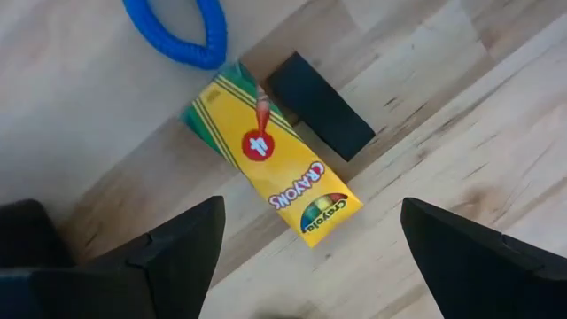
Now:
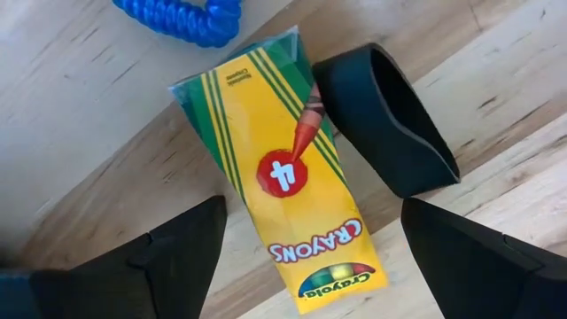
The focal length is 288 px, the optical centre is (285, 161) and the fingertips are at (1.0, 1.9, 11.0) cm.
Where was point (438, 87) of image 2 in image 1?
[356, 91]
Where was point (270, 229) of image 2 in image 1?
[264, 186]
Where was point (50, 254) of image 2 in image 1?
[89, 221]
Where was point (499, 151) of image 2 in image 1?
[404, 134]
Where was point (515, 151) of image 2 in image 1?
[415, 134]
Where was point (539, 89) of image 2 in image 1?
[421, 93]
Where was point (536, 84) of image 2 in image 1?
[418, 90]
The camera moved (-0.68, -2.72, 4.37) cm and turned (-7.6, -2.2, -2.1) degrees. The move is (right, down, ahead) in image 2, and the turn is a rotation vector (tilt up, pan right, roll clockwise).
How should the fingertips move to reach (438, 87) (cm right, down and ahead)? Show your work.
Match in image 1: (356, 91)
Lens distortion: small
Without the rotation = (356, 91) rotated by (7.6, 2.2, 2.1) degrees = (375, 51)
Shift in x = 375 - 438 = -63 px
Pixels from centre = 375 - 285 = 90 px
Depth = (focal length * move right - pixels from centre * move ahead) / shift = (288 * (-0.68) - 90 * 4.37) / (-63) = (-195.84 - 393.3) / (-63) = -589.14 / (-63) = 9.4 cm
Right of the camera = (x - centre x) * depth / focal length = (438 - 285) * 9.4 / 288 = 5.0 cm
Down from the camera = (y - centre y) * depth / focal length = (87 - 161) * 9.4 / 288 = -2.4 cm
Offset = (right, down, depth) - fingertips = (5.0, -2.4, 9.4) - (1.0, 1.9, 11.0) = (4.0, -4.3, -1.6) cm
Would closing now pinch that exact spot? no
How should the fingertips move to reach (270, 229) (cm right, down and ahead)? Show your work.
Match in image 1: (264, 186)
Lens distortion: small
Without the rotation = (264, 186) rotated by (7.6, 2.2, 2.1) degrees = (275, 147)
Shift in y = 147 - 229 = -82 px
Pixels from centre = 147 - 161 = -14 px
Depth = (focal length * move down - pixels from centre * move ahead) / shift = (288 * (-2.72) - (-14) * 4.37) / (-82) = (-783.36 - (-61.18)) / (-82) = -722.18 / (-82) = 8.8 cm
Right of the camera = (x - centre x) * depth / focal length = (270 - 285) * 8.8 / 288 = -0.5 cm
Down from the camera = (y - centre y) * depth / focal length = (229 - 161) * 8.8 / 288 = 2.1 cm
Offset = (right, down, depth) - fingertips = (-0.5, 2.1, 8.8) - (1.0, 1.9, 11.0) = (-1.5, 0.2, -2.2) cm
Would closing now pinch that exact spot? yes
